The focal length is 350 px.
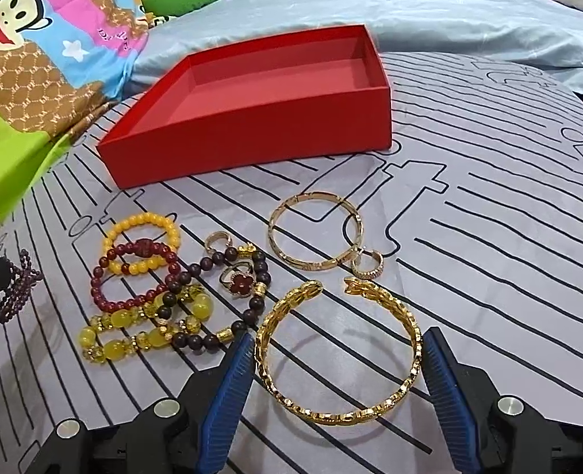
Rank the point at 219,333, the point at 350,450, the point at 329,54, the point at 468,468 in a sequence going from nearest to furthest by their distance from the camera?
the point at 468,468 → the point at 350,450 → the point at 219,333 → the point at 329,54

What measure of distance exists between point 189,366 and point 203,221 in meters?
0.106

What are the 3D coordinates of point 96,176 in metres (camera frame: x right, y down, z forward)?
(-0.210, -0.065, 0.337)

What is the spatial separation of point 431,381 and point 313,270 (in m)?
0.100

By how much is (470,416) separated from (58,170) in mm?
481

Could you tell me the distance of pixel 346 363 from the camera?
0.149 m

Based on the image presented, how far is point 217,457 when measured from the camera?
70mm

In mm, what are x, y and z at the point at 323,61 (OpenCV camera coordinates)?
(36, -228, 423)

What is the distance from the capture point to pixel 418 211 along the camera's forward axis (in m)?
0.204

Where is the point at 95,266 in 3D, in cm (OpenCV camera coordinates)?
(-14.5, 2.0, 23.4)

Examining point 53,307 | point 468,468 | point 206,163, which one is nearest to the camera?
point 468,468

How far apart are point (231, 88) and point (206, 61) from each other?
75 mm

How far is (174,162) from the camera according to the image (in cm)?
27.7

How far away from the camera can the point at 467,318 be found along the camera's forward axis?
149 mm

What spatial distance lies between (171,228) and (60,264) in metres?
0.111

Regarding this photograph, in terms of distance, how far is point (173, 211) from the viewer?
25.6cm

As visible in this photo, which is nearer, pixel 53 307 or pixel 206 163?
pixel 53 307

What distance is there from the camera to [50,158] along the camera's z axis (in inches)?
17.16

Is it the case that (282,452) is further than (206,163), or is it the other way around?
(206,163)

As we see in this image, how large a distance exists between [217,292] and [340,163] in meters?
0.128

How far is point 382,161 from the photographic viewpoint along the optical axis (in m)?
0.247

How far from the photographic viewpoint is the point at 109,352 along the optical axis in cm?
17.4
